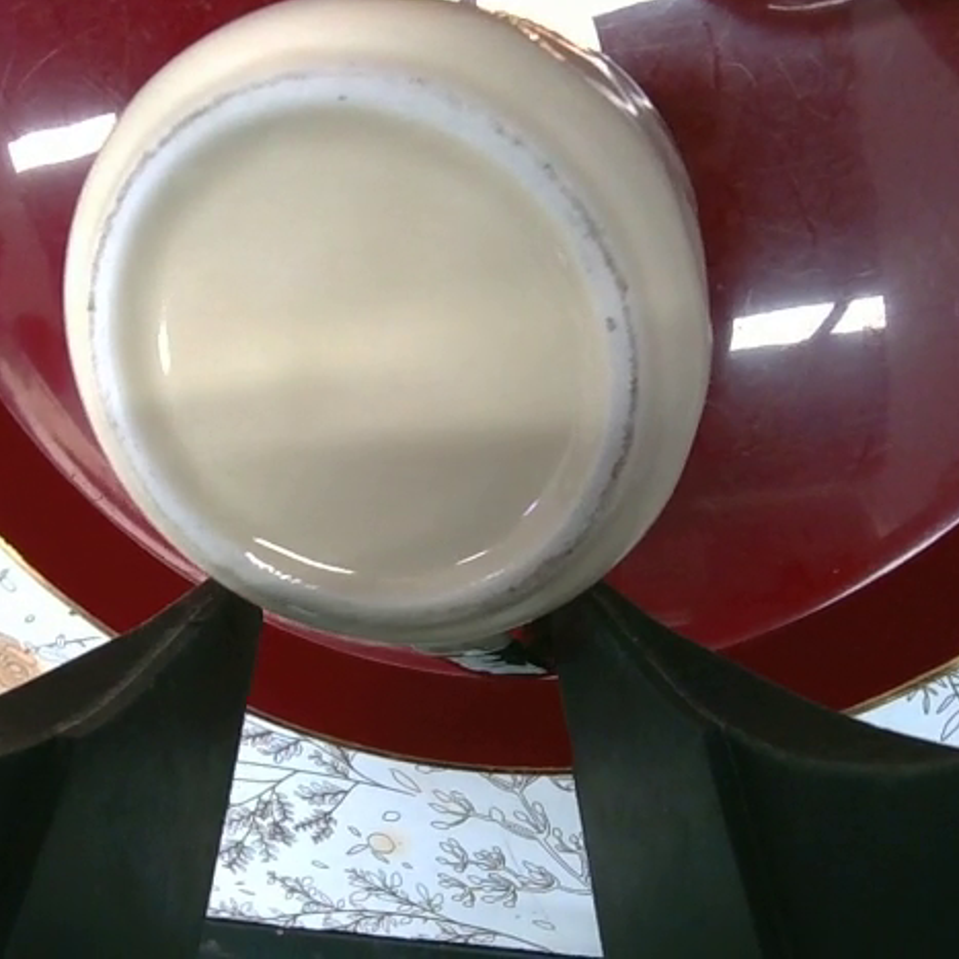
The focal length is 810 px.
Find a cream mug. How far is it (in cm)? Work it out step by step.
Position in the image: (385, 290)
Edges: (66, 270), (708, 367)
Apparent span = √((708 − 66)² + (367 − 270)²) = 649 px
Real span ≈ 8.1 cm
Depth = focal length × real span ÷ apparent span = 810 × 8.1 ÷ 649 = 10.1 cm
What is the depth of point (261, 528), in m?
0.110
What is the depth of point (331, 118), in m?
0.087
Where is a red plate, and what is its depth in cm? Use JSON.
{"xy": [869, 126], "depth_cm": 14.5}
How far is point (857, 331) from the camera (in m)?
0.159
